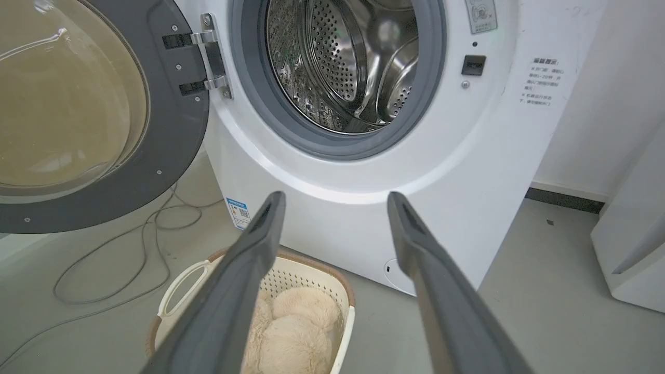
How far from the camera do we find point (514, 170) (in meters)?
0.313

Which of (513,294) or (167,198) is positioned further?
(167,198)

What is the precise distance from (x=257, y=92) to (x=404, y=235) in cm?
44.5

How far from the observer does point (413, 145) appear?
375 mm

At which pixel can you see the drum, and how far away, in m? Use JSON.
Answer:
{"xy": [353, 62], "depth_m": 0.715}

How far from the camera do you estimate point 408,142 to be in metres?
0.377

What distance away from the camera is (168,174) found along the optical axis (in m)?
0.477

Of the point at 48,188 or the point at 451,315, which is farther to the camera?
the point at 48,188

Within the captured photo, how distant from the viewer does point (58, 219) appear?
0.409 meters

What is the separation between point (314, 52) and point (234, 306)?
2.528 feet

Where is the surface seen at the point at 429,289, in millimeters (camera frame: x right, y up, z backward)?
(27, -28, -69)

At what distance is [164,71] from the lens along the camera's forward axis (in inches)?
15.66

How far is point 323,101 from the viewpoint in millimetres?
751

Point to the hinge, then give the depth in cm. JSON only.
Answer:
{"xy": [210, 57], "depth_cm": 43.7}

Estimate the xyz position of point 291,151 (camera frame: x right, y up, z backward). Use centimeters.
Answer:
(-7.7, 6.4, -49.3)

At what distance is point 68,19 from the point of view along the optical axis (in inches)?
11.74

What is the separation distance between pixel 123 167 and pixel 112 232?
0.541 m

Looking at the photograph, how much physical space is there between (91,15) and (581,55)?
0.564m

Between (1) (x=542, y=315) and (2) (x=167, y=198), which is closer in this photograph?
(1) (x=542, y=315)
